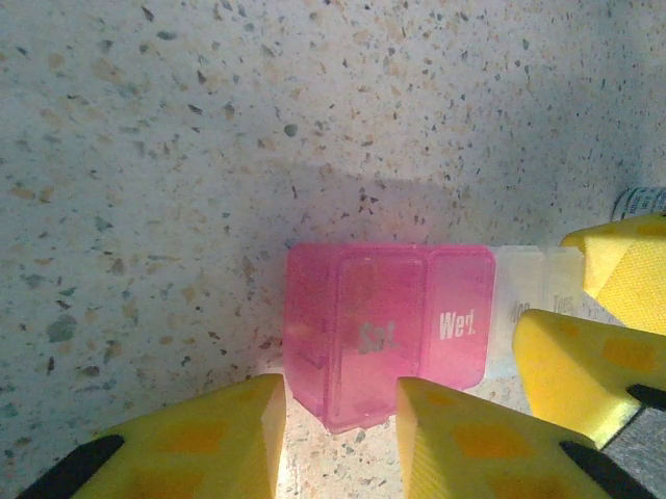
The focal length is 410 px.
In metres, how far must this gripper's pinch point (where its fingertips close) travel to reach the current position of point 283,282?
0.030

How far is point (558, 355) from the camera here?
0.334 feet

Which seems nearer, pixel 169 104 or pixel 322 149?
pixel 169 104

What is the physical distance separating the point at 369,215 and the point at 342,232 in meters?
0.010

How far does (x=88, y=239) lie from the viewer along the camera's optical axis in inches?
2.93

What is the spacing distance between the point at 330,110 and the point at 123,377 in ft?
0.252

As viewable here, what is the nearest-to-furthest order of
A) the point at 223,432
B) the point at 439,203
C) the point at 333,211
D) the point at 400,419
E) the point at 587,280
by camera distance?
the point at 223,432 → the point at 400,419 → the point at 333,211 → the point at 439,203 → the point at 587,280

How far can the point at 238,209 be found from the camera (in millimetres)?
91

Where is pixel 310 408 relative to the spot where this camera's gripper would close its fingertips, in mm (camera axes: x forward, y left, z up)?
(-4, 6, -1)

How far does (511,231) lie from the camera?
0.158m

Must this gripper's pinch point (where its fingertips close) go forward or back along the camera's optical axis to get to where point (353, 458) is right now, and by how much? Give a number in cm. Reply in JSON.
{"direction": "forward", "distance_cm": 2.7}

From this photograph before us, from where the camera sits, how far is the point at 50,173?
7.0 cm

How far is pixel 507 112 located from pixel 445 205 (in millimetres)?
48

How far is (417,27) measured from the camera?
0.386 ft

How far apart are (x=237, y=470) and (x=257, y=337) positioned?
4.2cm

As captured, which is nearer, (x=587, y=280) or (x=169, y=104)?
(x=169, y=104)

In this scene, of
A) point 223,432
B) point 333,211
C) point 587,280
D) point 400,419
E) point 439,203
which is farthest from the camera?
point 587,280

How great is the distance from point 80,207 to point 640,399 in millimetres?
117

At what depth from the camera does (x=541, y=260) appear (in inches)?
5.08

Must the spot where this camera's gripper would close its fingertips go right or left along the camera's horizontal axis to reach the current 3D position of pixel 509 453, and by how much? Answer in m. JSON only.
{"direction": "right", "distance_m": 0.025}

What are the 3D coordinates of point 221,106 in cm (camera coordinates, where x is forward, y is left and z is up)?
(8.6, 2.4, 3.0)

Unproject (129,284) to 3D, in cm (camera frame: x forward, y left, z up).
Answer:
(7.9, 4.0, -0.7)

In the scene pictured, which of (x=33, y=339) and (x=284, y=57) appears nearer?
(x=33, y=339)

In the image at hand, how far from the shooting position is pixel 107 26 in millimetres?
73

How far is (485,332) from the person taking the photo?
0.112 meters

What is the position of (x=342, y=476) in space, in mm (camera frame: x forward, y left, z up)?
(118, -3, -67)

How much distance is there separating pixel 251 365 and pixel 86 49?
72 mm
